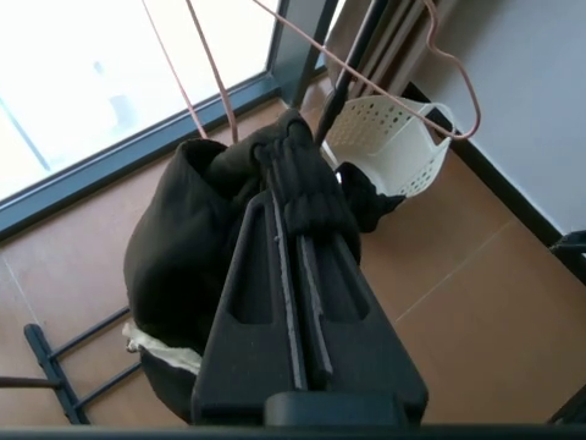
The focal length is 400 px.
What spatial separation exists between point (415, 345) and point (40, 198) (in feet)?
4.434

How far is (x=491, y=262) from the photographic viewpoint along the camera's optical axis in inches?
60.45

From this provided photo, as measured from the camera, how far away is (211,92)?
1581 mm

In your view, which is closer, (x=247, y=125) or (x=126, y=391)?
(x=126, y=391)

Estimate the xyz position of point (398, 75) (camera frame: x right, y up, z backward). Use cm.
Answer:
(37.1, 51.4, -145.2)

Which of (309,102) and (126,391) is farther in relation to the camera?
(309,102)

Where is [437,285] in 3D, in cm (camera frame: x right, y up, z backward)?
(50.4, -22.9, -145.2)

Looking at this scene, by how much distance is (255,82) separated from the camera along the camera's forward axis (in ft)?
5.439

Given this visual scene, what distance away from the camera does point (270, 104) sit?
1690 millimetres

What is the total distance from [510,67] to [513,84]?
6.0 centimetres

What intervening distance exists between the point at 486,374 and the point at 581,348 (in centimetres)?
38.2

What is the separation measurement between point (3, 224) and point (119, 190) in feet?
1.268

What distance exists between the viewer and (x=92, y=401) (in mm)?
1101

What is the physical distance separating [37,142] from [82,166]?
0.168 metres

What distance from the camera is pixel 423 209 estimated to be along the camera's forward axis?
5.184 feet

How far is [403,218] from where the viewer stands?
1548 mm

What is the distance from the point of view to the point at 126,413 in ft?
3.636

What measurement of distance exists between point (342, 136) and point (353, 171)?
386 mm

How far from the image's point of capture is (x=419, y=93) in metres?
1.639

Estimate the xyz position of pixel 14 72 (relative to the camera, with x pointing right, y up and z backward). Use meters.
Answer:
(-0.754, 0.399, -1.006)
